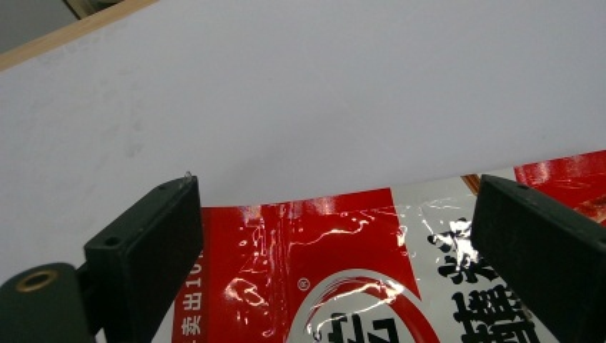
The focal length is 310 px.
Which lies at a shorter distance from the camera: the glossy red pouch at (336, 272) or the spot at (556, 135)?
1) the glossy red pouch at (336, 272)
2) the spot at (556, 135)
1) the glossy red pouch at (336, 272)

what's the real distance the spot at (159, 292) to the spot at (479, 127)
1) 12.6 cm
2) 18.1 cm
2) 18.1 cm

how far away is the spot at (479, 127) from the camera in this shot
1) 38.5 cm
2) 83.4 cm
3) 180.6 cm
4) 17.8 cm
4) 17.8 cm

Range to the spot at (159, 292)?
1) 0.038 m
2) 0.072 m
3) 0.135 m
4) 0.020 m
2) 0.072 m

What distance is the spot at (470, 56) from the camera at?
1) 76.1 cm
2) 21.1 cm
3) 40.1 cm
2) 21.1 cm

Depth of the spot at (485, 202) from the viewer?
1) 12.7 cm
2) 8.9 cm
2) 8.9 cm

